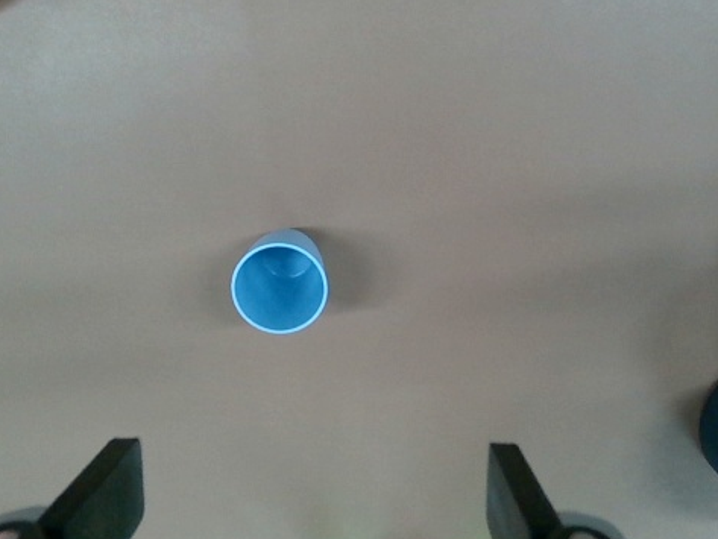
### How far laterally do the gripper fingers have to travel to be aligned with the cup at pixel (280, 281)?
That's 0.063 m to the left.

### Moving forward 0.2 m along where it's aimed, does the hand stay short of the cup at pixel (280, 281)?
yep

